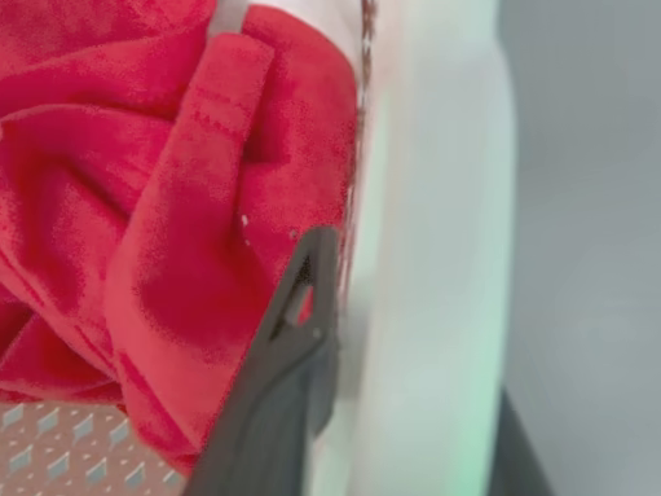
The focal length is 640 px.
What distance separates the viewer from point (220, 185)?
15.5 cm

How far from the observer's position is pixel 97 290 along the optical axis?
164mm

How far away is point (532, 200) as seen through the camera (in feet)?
0.978

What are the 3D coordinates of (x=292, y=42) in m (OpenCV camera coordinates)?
(-0.010, -0.054, 0.166)

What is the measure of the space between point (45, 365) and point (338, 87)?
0.392 ft

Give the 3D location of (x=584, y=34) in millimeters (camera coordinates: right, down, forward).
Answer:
(109, -93, 269)

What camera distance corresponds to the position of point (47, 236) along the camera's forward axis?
0.165m

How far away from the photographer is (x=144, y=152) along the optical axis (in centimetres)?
16.4

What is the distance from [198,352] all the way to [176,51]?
0.079 metres

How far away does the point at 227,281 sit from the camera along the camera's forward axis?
0.151 m

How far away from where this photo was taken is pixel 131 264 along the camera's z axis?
14.3 cm

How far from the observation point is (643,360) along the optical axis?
31.8 centimetres

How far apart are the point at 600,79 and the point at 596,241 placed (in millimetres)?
76

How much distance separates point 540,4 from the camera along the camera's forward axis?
266 mm

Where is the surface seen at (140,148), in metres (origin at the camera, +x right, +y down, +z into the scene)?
(-0.049, -0.026, 0.164)

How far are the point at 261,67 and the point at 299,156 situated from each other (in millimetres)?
24

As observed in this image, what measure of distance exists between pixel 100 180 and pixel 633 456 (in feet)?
0.999
